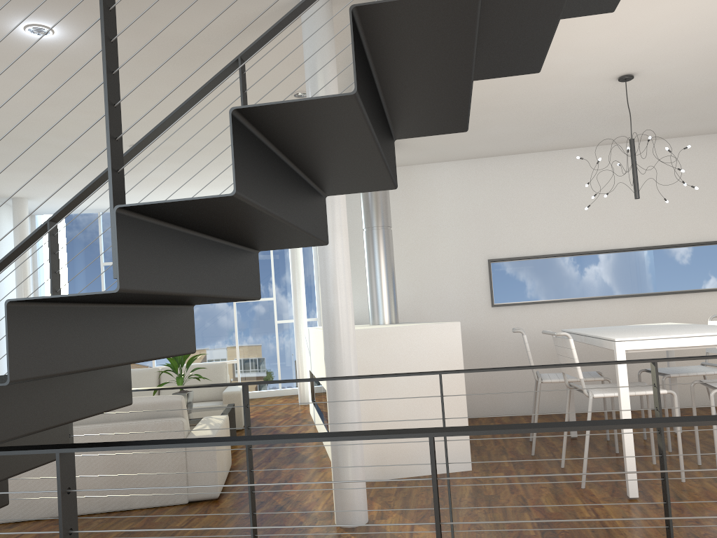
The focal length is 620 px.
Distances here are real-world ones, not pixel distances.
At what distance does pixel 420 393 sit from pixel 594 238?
2.53 metres

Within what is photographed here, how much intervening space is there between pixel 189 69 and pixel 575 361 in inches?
105

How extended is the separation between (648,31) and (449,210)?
250 centimetres

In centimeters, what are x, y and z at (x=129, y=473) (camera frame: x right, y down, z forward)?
(-118, 97, 321)

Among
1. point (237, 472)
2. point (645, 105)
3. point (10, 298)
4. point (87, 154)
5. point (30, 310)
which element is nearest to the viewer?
point (30, 310)

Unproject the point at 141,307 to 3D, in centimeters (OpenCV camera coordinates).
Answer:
(-63, 6, 178)

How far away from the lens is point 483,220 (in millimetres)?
5318

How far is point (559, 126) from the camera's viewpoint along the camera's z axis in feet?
14.9

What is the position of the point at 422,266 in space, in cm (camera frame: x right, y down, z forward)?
(56, -16, 538)

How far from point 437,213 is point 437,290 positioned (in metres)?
0.67

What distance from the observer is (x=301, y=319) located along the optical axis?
681 cm

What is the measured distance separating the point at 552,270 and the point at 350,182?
3.80 m

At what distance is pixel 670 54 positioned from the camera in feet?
11.0

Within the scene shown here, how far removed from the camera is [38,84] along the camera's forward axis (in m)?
3.64

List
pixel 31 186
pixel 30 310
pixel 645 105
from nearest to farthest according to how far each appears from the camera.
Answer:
pixel 30 310 < pixel 645 105 < pixel 31 186

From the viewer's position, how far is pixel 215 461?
327 centimetres

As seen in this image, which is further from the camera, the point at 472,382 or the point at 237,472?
the point at 472,382

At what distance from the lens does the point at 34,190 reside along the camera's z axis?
6211mm

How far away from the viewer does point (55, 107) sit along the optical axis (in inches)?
158

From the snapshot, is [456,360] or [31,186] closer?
[456,360]

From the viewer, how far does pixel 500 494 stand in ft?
9.92

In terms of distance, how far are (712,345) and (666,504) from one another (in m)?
1.13

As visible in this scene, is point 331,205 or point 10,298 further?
point 10,298
